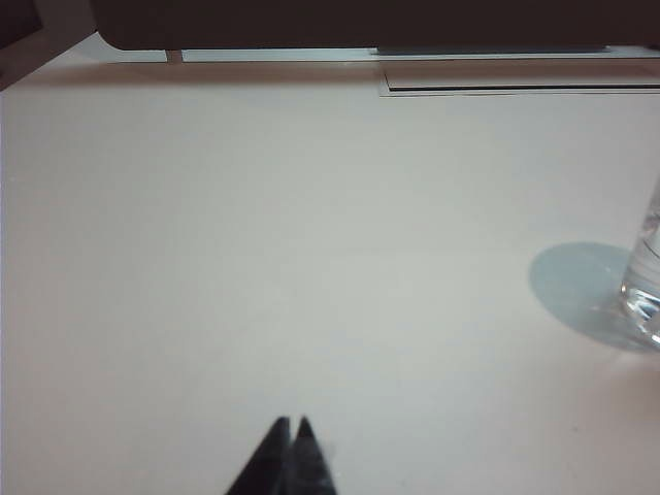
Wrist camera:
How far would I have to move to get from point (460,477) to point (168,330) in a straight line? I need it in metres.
0.18 meters
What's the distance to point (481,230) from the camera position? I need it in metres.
Close to 0.37 meters.
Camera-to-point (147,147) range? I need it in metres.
Looks like 0.49 meters.
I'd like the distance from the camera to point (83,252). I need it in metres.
0.35 meters from the camera.
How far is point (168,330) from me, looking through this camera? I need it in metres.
0.29 meters or so.
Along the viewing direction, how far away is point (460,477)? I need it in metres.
Looks like 0.21 meters.
